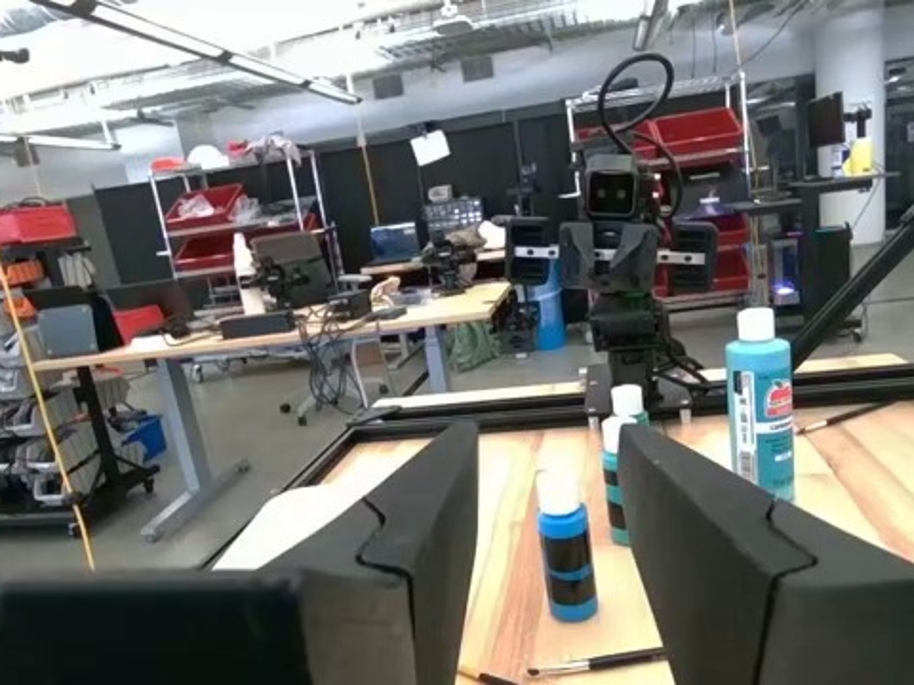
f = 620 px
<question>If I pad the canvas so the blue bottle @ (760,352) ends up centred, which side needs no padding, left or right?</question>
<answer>left</answer>
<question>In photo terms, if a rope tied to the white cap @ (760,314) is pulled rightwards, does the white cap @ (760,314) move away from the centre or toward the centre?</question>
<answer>away from the centre</answer>
